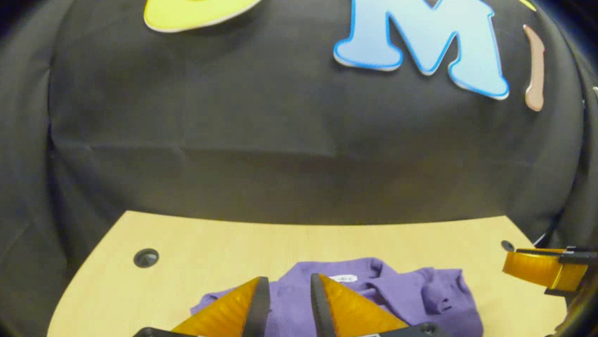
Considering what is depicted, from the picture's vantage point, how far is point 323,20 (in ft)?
1.058

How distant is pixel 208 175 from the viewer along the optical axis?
0.451 m

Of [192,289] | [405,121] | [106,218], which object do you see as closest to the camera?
[192,289]

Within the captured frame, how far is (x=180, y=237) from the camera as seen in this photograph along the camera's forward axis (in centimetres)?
41.6

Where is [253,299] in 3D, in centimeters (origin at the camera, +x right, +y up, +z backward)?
(-2.4, -8.2, -10.4)

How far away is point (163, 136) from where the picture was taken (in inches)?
16.91

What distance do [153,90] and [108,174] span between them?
326 millimetres

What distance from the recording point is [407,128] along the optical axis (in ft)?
1.241

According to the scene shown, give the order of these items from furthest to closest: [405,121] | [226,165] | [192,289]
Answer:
[226,165], [405,121], [192,289]

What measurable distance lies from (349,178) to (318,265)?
191 mm

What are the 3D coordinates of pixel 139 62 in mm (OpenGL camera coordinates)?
(-361, 289, -372)

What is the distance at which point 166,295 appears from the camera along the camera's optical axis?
0.268 meters

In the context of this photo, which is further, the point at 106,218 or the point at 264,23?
the point at 106,218

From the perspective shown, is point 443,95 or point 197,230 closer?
point 443,95

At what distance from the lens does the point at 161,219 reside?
46.6 centimetres

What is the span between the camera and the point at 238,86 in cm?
38.2

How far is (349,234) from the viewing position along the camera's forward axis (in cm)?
45.7

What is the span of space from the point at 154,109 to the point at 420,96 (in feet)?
1.765

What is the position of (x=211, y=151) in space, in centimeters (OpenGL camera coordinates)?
(-17.6, 4.2, -43.1)

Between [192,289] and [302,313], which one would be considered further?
[192,289]

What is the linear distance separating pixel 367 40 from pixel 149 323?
0.629 metres

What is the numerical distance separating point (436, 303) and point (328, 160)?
1.123 feet

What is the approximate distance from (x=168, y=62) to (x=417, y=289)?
0.666 metres
